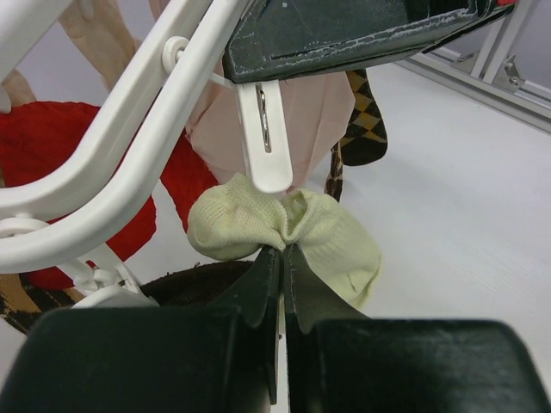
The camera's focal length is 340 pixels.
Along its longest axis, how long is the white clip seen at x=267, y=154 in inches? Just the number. 1.6
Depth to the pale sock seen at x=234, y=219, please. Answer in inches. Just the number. 5.3
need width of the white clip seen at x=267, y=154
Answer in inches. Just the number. 0.6
